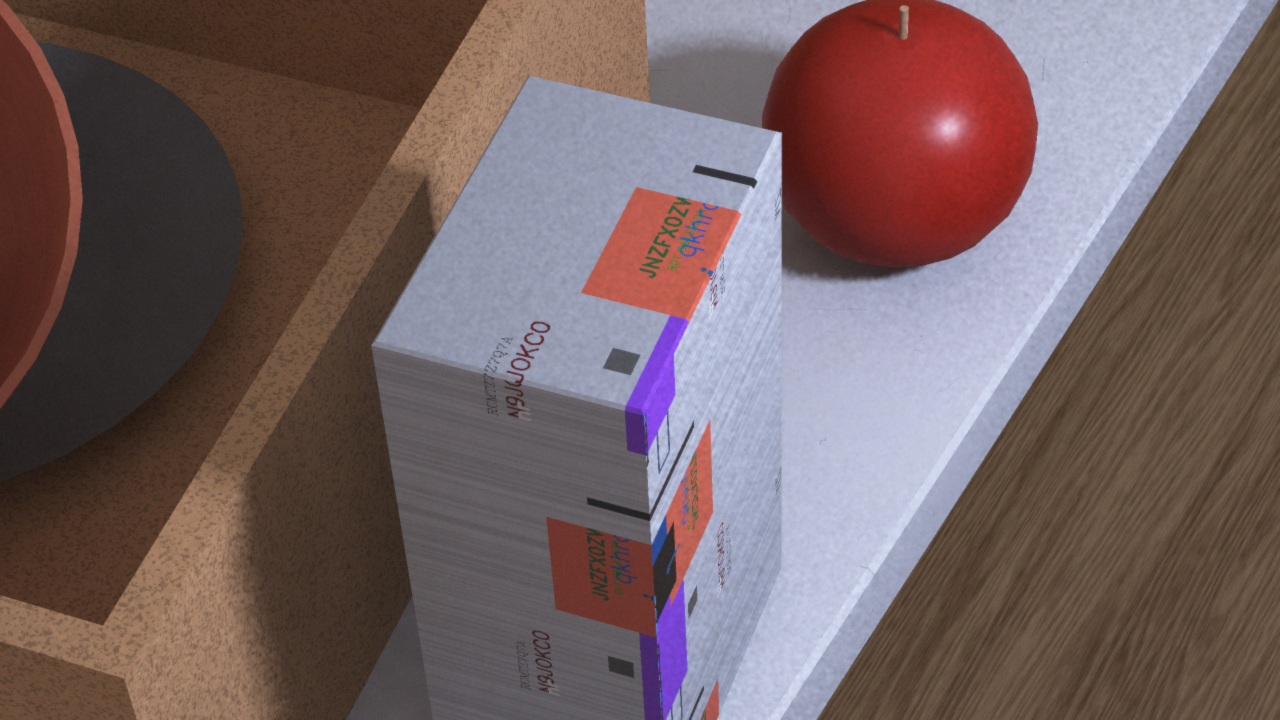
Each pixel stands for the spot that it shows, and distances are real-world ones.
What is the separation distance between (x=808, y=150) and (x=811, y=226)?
26mm

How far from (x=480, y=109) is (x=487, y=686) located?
14.4 centimetres

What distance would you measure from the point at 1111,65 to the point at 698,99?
12.9 cm

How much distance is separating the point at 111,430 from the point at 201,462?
29 mm

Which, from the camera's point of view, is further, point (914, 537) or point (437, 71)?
point (437, 71)

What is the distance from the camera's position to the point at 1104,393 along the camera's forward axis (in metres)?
2.015

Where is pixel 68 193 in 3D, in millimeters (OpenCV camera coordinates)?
(-144, -42, 699)

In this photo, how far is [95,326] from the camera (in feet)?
2.611

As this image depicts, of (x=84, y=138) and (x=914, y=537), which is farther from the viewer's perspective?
(x=84, y=138)

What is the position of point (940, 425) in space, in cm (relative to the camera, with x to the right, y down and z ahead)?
(8.3, 1.8, 76.9)

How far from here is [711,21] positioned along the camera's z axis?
34.83 inches

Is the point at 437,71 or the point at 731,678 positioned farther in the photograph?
the point at 437,71

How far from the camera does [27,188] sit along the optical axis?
730 millimetres

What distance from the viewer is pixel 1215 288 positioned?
2.080 metres

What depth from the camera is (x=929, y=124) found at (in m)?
0.757

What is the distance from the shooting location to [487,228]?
602 millimetres

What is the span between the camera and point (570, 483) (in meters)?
0.592
